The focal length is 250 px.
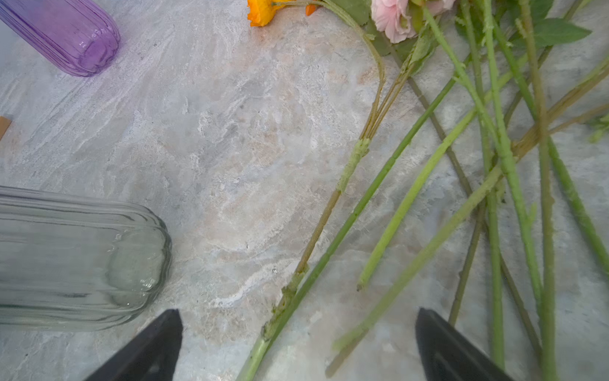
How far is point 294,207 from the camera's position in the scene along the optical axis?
0.230m

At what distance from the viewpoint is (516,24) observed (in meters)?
0.198

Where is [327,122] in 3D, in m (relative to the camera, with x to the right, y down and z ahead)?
(0.022, -0.063, 0.246)

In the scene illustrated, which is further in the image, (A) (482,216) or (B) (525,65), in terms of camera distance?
(B) (525,65)

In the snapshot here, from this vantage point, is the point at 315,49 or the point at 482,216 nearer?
the point at 482,216

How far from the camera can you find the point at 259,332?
0.675 ft

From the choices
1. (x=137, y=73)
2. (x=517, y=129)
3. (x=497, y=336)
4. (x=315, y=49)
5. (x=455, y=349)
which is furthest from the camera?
(x=137, y=73)

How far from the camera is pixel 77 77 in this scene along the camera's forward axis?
15.59 inches

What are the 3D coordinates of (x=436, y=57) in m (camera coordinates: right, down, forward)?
(0.127, -0.120, 0.236)

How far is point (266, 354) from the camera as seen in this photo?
0.655 ft

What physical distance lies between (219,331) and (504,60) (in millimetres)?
332

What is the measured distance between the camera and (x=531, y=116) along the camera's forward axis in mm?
199

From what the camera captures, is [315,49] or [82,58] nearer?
[315,49]

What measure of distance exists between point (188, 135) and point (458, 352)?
0.994 feet

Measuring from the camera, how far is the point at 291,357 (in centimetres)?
19.5

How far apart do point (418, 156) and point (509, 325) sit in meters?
0.124

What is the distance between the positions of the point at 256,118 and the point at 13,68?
1.860 feet

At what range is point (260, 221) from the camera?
0.235m

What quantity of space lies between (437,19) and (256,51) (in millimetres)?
200

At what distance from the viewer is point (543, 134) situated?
0.181 m

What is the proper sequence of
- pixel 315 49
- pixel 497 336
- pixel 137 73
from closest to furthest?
1. pixel 497 336
2. pixel 315 49
3. pixel 137 73

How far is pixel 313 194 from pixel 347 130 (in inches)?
2.67

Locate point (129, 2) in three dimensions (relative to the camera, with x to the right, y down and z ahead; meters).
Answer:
(-0.311, -0.313, 0.427)
